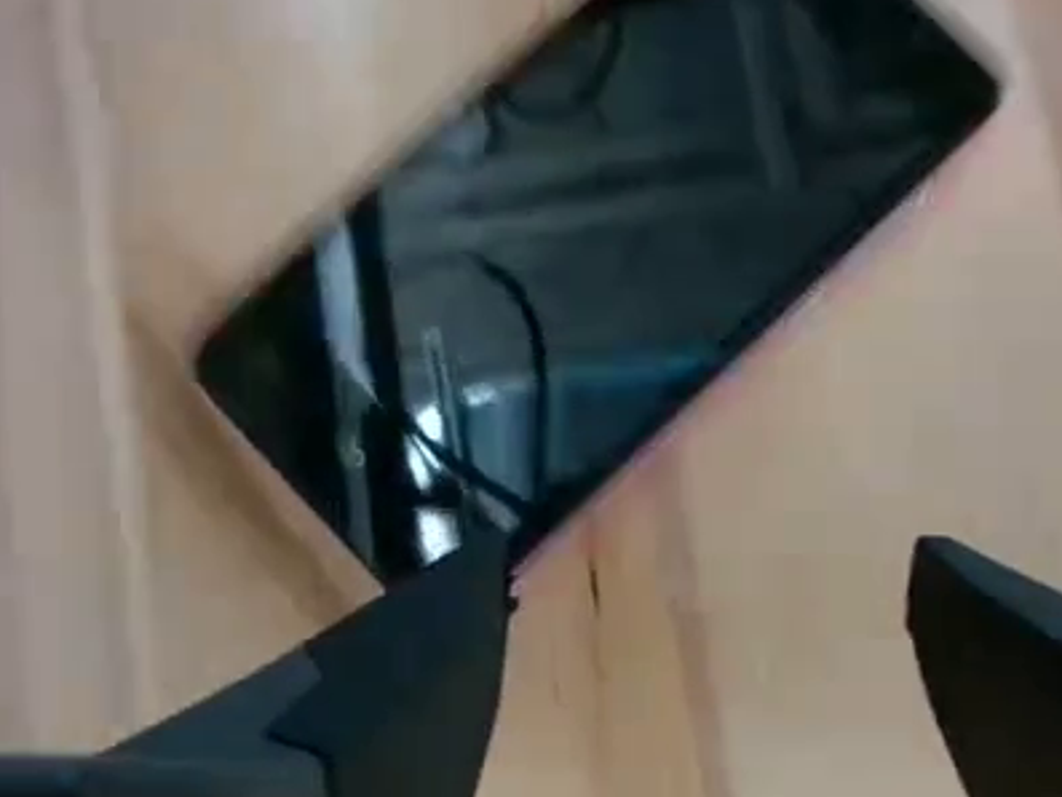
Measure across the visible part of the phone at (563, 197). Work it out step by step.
True size ≈ 7.0 cm
Opposite edges: (472, 101), (723, 368)
Apparent size = √((723 − 472)² + (368 − 101)²) = 366 px
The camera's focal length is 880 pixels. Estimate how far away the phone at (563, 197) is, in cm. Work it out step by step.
Distance from the camera = focal length × true size ÷ apparent size = 880 × 7.0 ÷ 366 = 16.8 cm
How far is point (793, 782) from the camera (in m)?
0.157
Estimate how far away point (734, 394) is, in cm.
16.4
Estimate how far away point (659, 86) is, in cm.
16.8
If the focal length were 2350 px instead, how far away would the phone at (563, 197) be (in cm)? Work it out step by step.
Distance from the camera = focal length × true size ÷ apparent size = 2350 × 7.0 ÷ 366 = 44.9 cm
